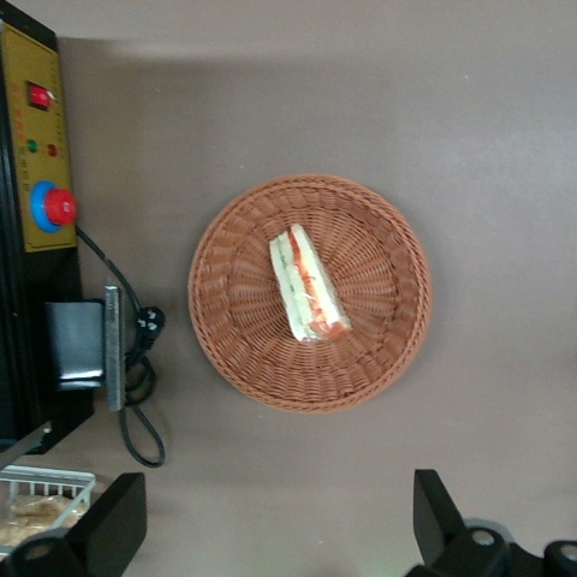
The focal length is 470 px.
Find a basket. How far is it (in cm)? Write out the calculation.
Position in the image: (370, 253)
Edge pixels: (189, 293), (430, 293)
Apparent size = 430 - 189 = 241 px
True size ≈ 29.2 cm
Distance = focal length * true size / apparent size = 470 * 29.2 / 241 = 56.9 cm
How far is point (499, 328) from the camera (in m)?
0.629
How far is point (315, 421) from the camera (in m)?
0.648
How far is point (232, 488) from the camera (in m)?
0.663
